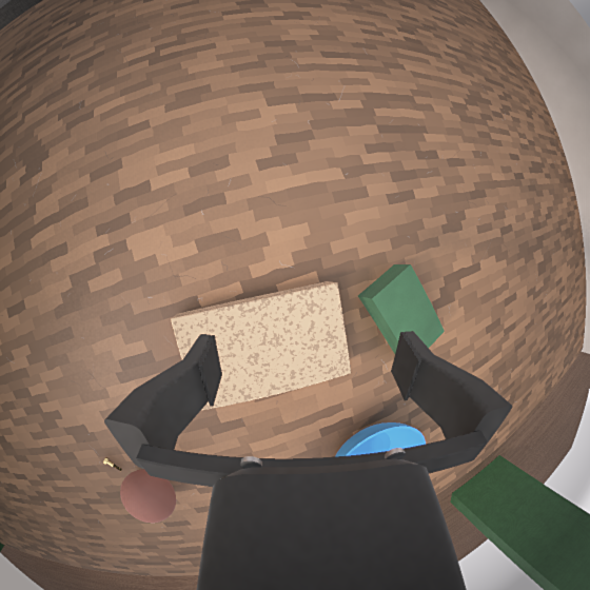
Q1. So how far away from us is the block at (401, 306) in this picture?
[1] 0.238 meters
[2] 0.153 meters
[3] 0.098 meters
[4] 0.371 meters
A1. [1] 0.238 meters

Q2. Okay, the bolt at (111, 464) versus the ball at (148, 496): which one's closer to the camera?
[1] the ball
[2] the bolt
A2. [1] the ball

Q3. quick q: the box at (271, 341) farther from cam than pixel (435, 122)?
[1] Yes
[2] No
A3. [2] No

Q4. If you measured from the camera, how much farther would pixel (233, 454) be than pixel (205, 99)?
[1] 0.006 meters
[2] 0.011 meters
[3] 0.021 meters
[4] 0.040 meters
A4. [4] 0.040 meters

Q5. does pixel (103, 479) sit further than 0.1 meters away from the lens
[1] Yes
[2] No
A5. [1] Yes

Q6. dist pixel (356, 374) to the block at (401, 306)?
[1] 0.027 meters
[2] 0.060 meters
[3] 0.040 meters
[4] 0.088 meters
A6. [4] 0.088 meters

Q7. Please give distance of the box at (271, 341) from the bolt at (111, 464).
[1] 0.252 meters
[2] 1.405 meters
[3] 0.447 meters
[4] 0.793 meters
A7. [1] 0.252 meters

Q8. 0.6 meters — is pixel (452, 239) closer than that to the camera?
[1] No
[2] Yes
A8. [2] Yes

